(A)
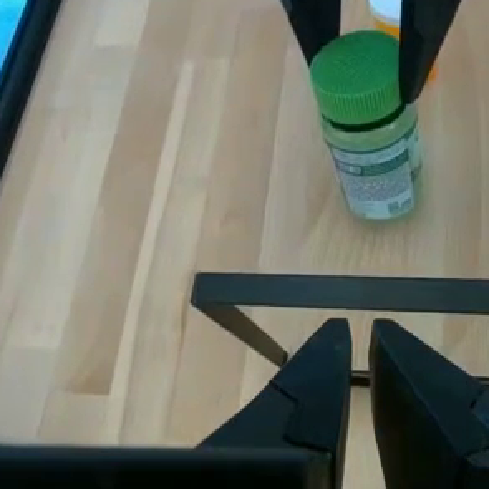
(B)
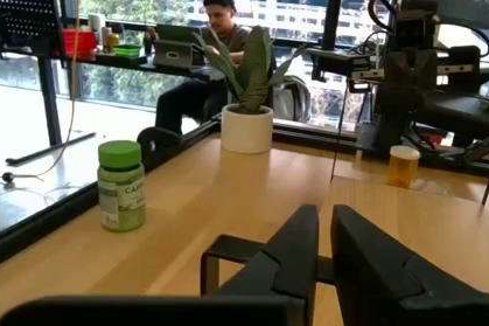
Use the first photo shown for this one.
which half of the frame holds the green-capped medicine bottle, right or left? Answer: right
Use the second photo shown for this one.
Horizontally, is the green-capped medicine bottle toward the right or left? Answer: left
